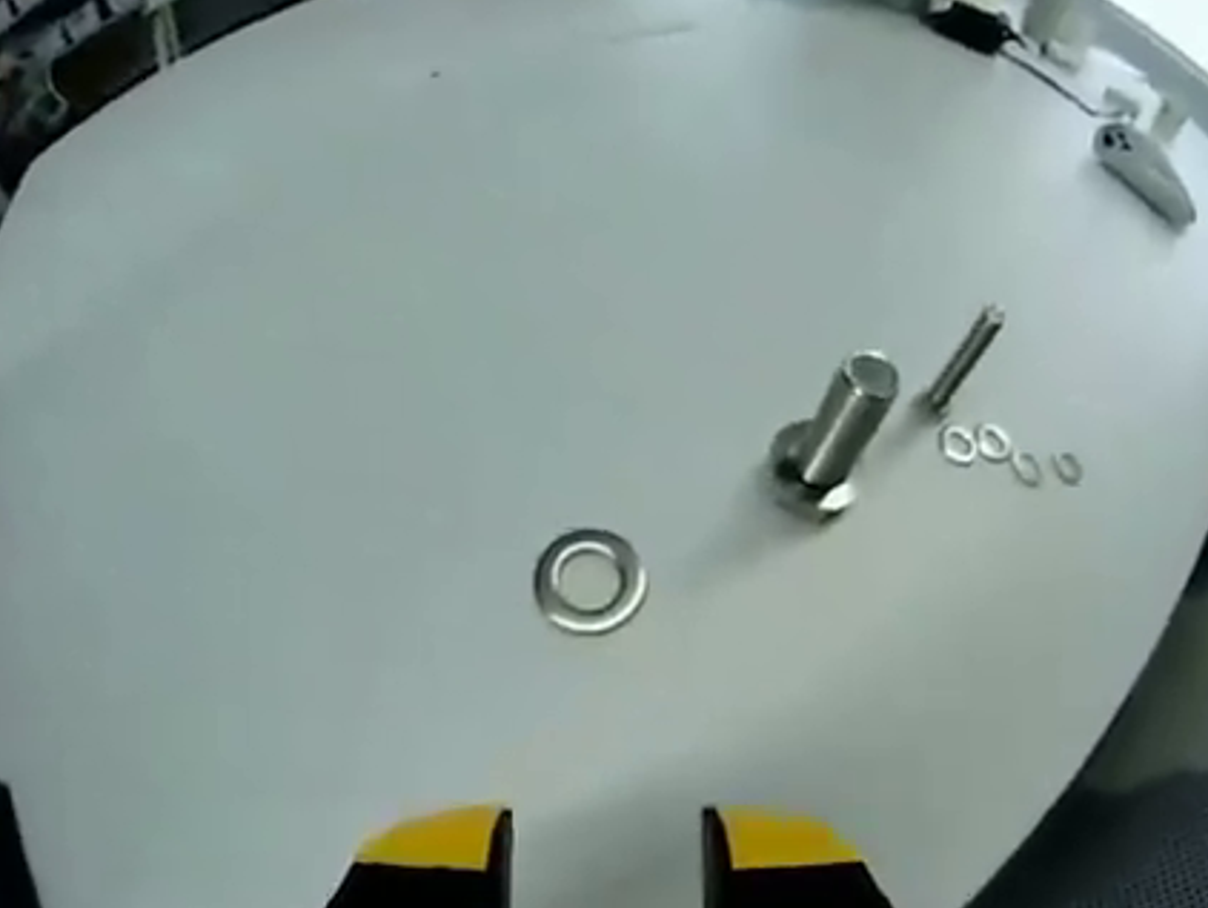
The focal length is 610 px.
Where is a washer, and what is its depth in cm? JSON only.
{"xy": [573, 617], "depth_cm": 19.9}
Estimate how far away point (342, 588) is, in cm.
20.3
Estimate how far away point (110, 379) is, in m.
0.250
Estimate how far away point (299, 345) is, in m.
0.249
